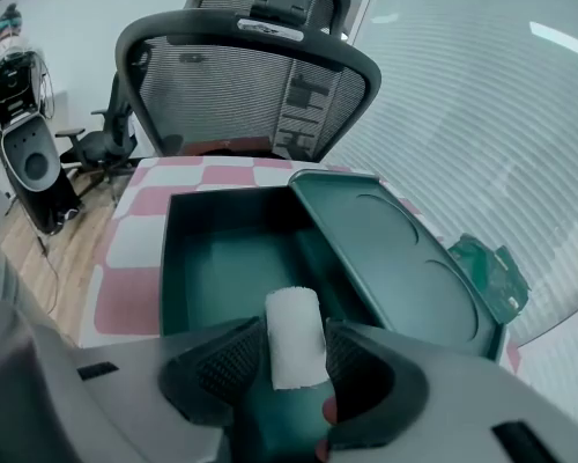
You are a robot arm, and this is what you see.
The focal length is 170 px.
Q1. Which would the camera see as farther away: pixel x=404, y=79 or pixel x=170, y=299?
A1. pixel x=404, y=79

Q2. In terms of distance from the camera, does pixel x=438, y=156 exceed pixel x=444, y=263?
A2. yes

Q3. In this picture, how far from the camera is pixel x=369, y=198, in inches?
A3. 7.5 in

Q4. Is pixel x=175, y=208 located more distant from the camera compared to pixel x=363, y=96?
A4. no

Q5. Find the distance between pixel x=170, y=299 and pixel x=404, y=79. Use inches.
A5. 28.7 in

